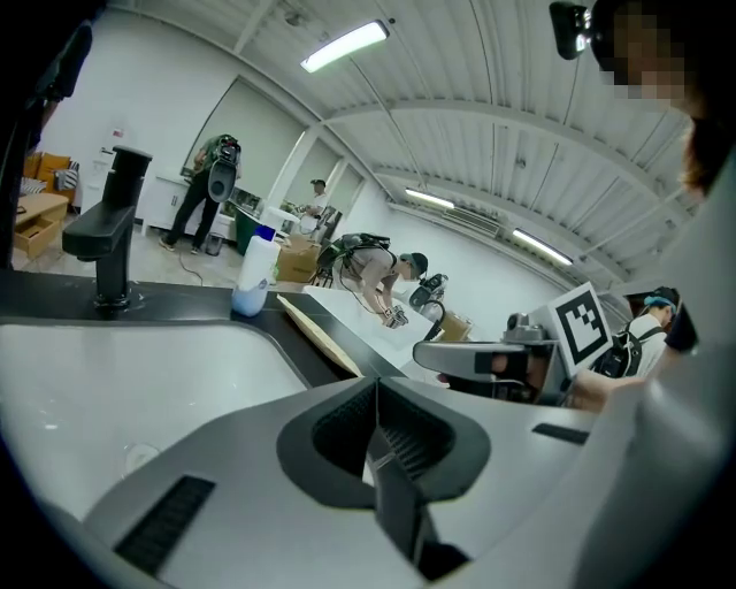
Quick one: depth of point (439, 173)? Seen from the camera, point (439, 173) lies at a depth of 9.1 ft.
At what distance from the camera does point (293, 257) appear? The distance between the camera and point (293, 257) comes out to 7.5 ft.
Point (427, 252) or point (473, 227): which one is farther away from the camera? Of point (427, 252) and point (473, 227), the one sitting further away is point (427, 252).
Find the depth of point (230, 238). The depth at point (230, 238) is 8.0 ft.
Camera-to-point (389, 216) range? From the lens, point (389, 216) is about 16.5 ft away.
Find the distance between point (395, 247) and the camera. The distance from the camera to point (395, 247) is 15.8 ft.
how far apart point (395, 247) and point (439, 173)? A straight line from point (395, 247) to point (439, 173) would be 7.7 ft long.
